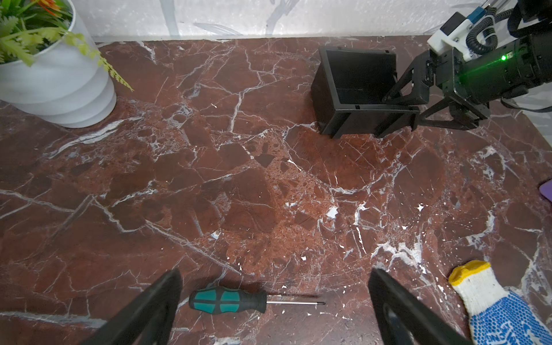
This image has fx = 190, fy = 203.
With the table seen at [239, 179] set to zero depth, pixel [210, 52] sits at 8.6cm.
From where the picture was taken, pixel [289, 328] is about 23.6cm away.
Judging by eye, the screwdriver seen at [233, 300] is 21.7cm from the camera.
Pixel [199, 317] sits 22.7cm from the camera.
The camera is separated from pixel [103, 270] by 22.9cm.
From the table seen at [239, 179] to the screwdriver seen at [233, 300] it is 14.7cm.
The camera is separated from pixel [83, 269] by 22.6cm.
